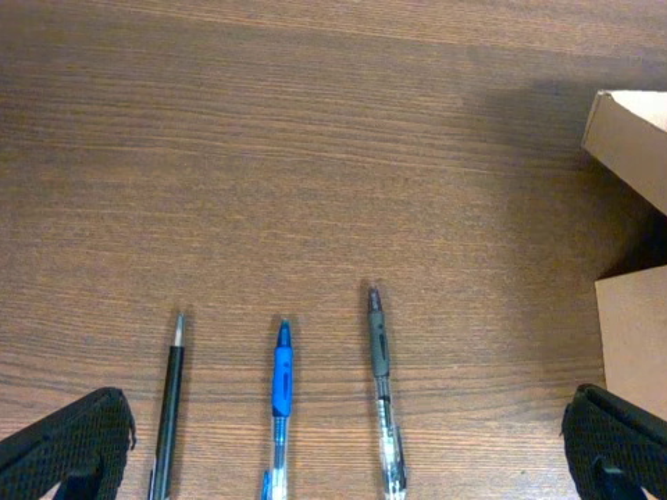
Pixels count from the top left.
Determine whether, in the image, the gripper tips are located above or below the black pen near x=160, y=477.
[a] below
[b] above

b

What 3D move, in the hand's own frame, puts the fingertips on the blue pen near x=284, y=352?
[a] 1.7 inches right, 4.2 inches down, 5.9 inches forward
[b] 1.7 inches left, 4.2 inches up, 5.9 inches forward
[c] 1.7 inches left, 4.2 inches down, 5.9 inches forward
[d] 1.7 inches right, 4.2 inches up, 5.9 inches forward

c

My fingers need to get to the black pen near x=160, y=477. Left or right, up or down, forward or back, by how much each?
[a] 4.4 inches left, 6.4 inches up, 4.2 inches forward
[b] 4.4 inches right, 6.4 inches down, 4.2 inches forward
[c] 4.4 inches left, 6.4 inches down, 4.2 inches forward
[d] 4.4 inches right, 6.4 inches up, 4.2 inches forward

c

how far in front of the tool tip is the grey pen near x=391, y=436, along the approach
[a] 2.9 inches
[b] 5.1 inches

b

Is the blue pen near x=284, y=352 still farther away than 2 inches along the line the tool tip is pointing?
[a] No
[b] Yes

b

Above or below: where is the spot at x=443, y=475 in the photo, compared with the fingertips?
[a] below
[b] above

a

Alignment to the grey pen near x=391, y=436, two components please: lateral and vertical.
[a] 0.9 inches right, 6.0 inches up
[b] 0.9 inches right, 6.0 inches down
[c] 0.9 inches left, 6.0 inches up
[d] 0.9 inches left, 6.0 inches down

b

